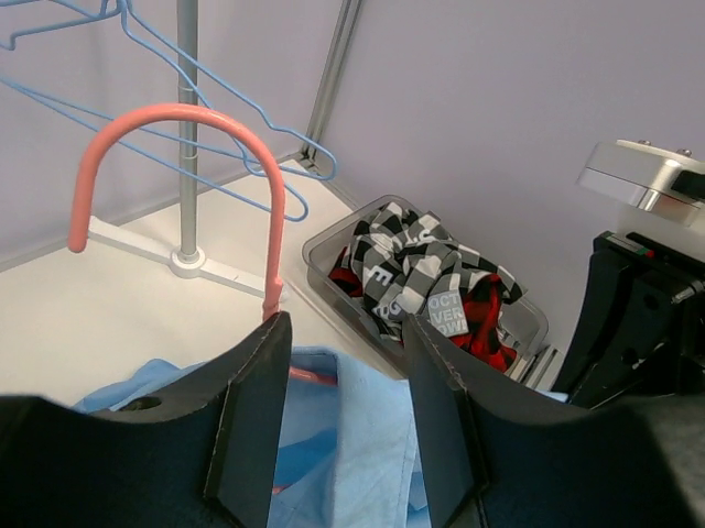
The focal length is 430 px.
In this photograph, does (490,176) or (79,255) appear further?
(490,176)

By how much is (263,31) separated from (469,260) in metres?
0.54

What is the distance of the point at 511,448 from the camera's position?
5.3 centimetres

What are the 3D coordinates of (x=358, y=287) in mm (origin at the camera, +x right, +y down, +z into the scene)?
(8, 37, 805)

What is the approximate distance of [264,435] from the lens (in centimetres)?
10.5

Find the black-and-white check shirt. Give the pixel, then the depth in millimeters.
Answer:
[408,264], 702 millimeters

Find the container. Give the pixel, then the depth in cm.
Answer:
(320, 248), 79.0 cm

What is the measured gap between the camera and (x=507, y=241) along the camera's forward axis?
33.92 inches

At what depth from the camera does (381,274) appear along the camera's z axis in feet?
2.42

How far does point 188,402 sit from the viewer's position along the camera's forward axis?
73 mm

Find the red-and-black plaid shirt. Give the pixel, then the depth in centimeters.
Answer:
[474,319], 66.6 centimeters

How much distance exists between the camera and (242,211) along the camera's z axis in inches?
34.82

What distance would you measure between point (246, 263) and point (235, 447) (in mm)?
747

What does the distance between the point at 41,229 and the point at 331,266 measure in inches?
19.37

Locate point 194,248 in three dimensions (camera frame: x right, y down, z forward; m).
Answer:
(-0.269, -0.034, 0.722)

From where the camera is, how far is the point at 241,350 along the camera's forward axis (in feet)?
0.35

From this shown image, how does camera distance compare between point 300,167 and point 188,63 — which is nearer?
point 188,63

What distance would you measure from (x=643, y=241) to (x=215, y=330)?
0.62 metres

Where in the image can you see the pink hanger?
[176, 112]

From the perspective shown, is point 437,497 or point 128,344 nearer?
point 437,497

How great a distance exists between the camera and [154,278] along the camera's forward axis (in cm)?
72.4
